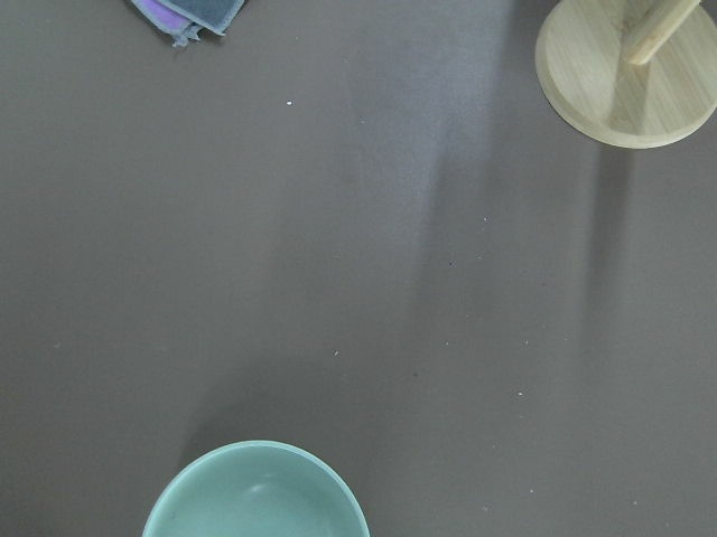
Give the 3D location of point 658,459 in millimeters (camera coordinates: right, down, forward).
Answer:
(205, 132, 354)

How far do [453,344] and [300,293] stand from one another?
11.7 cm

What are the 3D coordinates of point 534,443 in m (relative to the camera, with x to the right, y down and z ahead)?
(0.121, 0.123, 0.358)

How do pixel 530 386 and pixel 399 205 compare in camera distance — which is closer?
pixel 530 386

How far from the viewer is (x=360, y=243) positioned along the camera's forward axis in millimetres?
392

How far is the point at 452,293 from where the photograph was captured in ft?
1.256

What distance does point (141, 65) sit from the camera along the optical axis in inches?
16.89

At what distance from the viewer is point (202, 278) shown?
0.389m

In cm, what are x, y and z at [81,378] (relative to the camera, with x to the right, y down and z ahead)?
(-20.1, 8.1, 37.3)

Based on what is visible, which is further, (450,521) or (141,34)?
(141,34)

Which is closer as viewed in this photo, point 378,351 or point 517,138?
point 378,351

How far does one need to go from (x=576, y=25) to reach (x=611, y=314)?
23.5 centimetres

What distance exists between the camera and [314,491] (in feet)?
1.091

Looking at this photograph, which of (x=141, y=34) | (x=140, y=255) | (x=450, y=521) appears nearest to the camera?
(x=450, y=521)

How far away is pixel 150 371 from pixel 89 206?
14.0 centimetres

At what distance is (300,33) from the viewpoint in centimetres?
43.3

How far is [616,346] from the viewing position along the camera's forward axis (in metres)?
0.372

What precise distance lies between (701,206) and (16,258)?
524mm

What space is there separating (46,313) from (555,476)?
383 mm

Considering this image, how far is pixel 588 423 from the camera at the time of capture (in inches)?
14.20

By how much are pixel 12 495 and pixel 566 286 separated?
41.9cm

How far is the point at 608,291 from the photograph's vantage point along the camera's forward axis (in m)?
0.381

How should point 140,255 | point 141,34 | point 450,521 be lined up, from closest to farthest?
point 450,521, point 140,255, point 141,34
